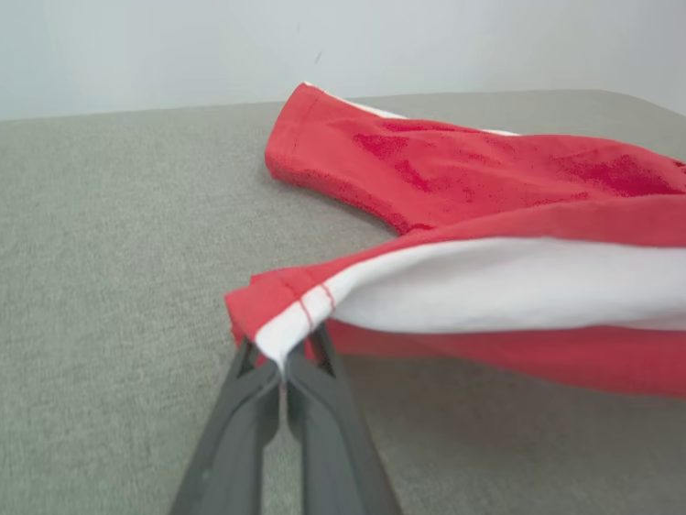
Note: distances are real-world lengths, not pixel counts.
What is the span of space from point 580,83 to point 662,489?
0.825 m

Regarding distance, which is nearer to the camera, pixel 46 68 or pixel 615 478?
pixel 615 478

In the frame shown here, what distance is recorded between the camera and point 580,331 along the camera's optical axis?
12.1 centimetres

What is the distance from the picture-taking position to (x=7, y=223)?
7.89 inches

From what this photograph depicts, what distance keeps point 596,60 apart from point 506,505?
0.877 metres

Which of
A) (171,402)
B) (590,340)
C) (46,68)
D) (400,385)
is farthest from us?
(46,68)

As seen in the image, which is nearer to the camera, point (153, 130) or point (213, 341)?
point (213, 341)

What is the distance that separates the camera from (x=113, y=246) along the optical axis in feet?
0.652

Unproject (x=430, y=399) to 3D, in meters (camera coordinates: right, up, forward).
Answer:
(0.033, -0.054, 0.169)

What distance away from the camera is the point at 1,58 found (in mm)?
411

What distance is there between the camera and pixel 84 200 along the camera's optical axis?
225mm

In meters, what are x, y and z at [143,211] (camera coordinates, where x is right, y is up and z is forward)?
(-0.106, 0.025, 0.225)

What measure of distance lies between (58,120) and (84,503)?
0.991 feet

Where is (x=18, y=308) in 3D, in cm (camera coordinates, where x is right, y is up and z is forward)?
(-13.2, -2.0, 16.0)

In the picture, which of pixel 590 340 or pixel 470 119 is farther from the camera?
pixel 470 119

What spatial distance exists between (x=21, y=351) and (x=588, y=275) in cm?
18.3

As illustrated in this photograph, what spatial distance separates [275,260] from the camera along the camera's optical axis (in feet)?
0.691

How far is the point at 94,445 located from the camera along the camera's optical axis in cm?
12.8

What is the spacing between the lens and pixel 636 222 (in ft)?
0.370

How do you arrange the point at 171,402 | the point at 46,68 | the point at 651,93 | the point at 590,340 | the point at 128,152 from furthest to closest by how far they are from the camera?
the point at 651,93, the point at 46,68, the point at 128,152, the point at 171,402, the point at 590,340

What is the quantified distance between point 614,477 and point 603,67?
0.860 meters

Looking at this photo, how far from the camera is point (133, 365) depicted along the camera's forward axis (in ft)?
0.501

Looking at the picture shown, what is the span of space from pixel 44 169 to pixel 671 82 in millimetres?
1113
